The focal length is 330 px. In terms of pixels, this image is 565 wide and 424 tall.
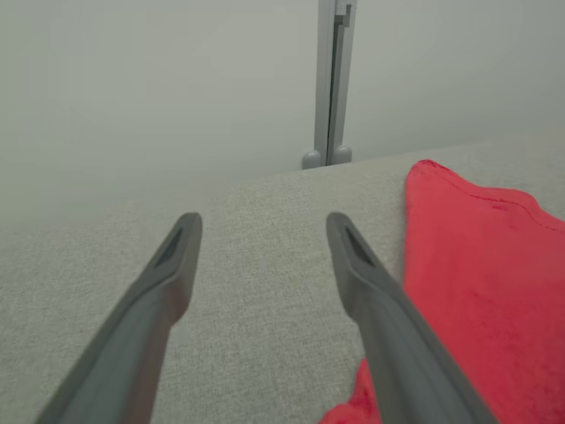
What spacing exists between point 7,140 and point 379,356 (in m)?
0.670

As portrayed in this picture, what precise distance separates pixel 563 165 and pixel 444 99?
36.6 centimetres

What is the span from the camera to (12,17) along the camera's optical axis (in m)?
0.420

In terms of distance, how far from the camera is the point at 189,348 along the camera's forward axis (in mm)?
192

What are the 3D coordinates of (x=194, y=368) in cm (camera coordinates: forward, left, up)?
(18.2, 4.9, -8.8)

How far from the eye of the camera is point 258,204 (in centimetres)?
31.6

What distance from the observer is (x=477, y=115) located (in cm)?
70.9

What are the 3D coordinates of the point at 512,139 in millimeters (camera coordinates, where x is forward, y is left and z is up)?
(417, -297, 93)

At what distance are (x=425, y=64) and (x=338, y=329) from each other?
23.43 inches

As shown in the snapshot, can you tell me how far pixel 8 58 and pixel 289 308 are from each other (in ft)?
1.826

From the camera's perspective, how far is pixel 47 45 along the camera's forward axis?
1.479ft

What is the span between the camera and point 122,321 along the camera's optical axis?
0.214ft

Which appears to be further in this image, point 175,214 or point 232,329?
point 175,214

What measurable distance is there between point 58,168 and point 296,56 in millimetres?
465

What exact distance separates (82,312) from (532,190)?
1.291 feet

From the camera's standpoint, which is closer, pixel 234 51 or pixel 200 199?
pixel 200 199

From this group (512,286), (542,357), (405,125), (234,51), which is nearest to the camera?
(542,357)

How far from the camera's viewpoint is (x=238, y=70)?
1.765 ft

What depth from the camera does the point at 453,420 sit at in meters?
0.053

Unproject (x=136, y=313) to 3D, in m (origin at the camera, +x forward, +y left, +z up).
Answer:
(0.068, 0.031, -0.021)

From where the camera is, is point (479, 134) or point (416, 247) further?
point (479, 134)

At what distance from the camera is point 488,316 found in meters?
0.185

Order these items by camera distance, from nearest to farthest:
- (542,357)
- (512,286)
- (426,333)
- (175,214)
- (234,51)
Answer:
(426,333) → (542,357) → (512,286) → (175,214) → (234,51)
